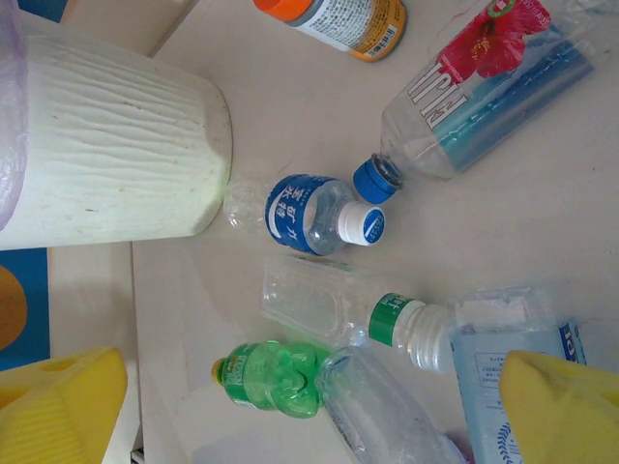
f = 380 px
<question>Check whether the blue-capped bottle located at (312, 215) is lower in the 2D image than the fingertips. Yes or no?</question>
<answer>no</answer>
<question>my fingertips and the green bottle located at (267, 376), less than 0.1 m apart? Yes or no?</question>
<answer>no</answer>
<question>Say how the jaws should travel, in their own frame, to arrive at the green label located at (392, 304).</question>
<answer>0.053 m to the right, then 0.082 m down, then 0.133 m forward</answer>
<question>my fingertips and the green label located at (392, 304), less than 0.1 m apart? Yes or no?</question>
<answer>no</answer>
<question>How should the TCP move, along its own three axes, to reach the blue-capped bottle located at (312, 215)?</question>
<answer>0.001 m to the right, then 0.043 m down, then 0.188 m forward</answer>
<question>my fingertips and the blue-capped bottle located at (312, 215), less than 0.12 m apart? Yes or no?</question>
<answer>no</answer>
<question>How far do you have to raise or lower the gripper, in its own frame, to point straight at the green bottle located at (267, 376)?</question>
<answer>0.182 m down</answer>
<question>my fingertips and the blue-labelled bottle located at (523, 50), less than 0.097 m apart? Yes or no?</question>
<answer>no</answer>
